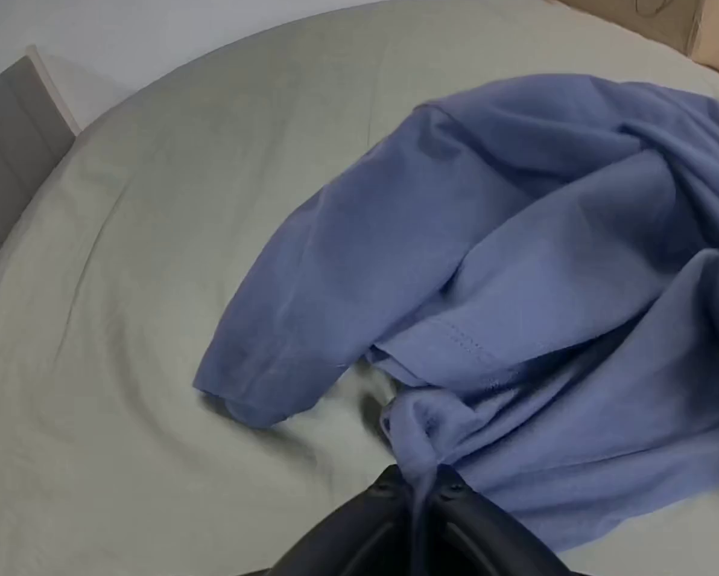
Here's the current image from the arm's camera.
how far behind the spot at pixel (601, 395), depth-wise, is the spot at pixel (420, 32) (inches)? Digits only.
12.4

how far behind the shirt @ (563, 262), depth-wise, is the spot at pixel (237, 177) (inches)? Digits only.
5.0

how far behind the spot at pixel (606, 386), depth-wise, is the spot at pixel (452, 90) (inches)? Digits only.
6.3

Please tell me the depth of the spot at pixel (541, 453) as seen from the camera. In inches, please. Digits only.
4.3

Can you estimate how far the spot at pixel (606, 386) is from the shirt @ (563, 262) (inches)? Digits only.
2.1

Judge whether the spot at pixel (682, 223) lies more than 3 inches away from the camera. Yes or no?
yes

